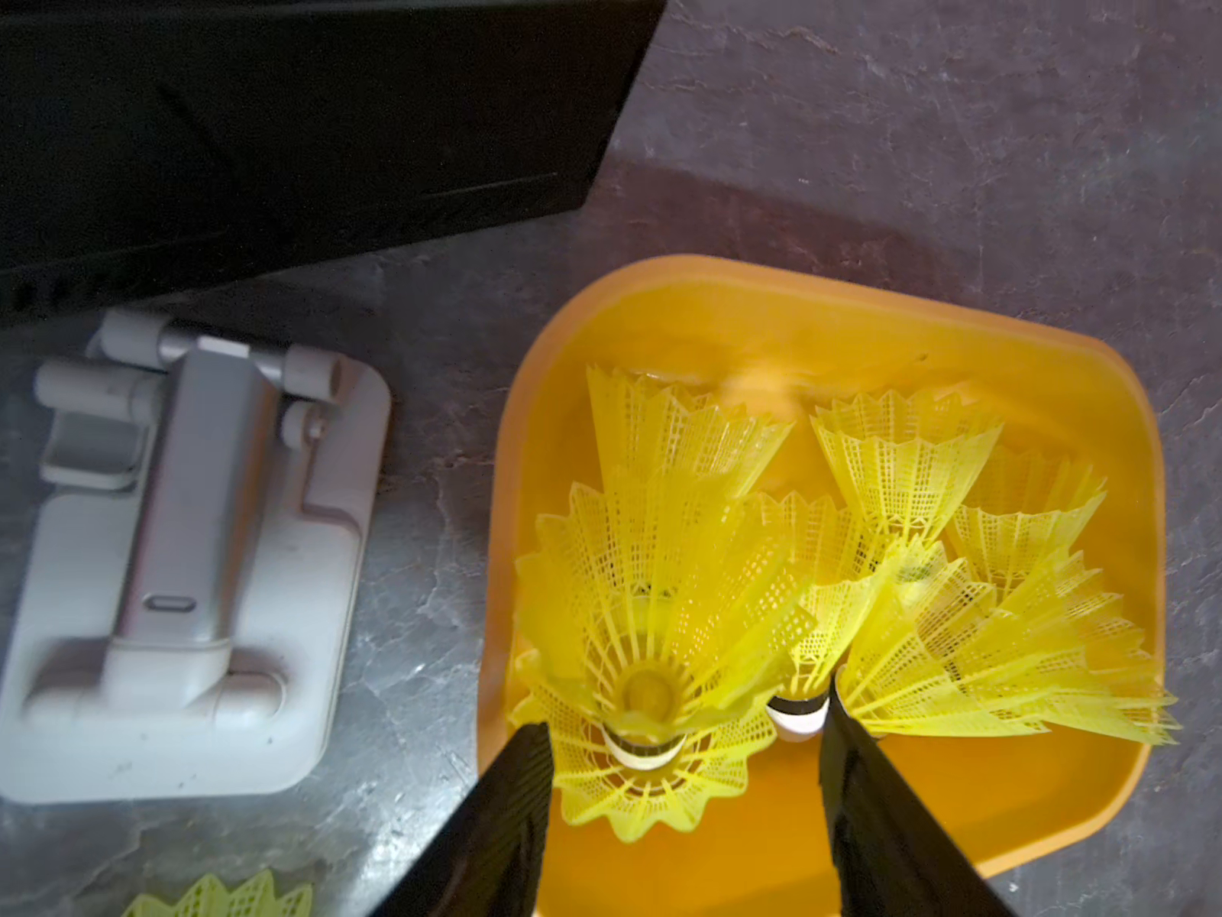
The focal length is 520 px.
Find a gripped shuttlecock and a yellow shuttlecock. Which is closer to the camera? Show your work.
Gripped shuttlecock: pixel (620, 794), depth ≈ 11.1 cm
Yellow shuttlecock: pixel (905, 450), depth ≈ 16.8 cm
Depths: 11.1 < 16.8
Closer: gripped shuttlecock
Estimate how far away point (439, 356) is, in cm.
16.3
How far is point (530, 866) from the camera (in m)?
0.083
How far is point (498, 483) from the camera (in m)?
0.107
